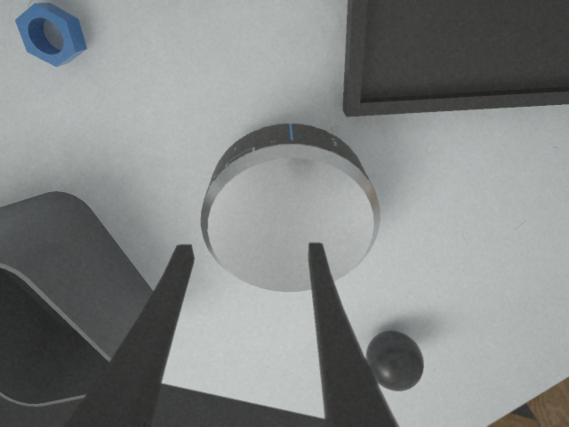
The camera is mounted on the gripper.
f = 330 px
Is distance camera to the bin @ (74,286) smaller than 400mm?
Yes

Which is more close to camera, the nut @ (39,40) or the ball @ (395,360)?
The nut

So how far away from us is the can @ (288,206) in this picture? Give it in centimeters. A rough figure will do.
15cm

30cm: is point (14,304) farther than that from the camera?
No

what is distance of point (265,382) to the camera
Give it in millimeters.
288mm

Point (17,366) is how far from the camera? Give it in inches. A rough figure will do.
8in

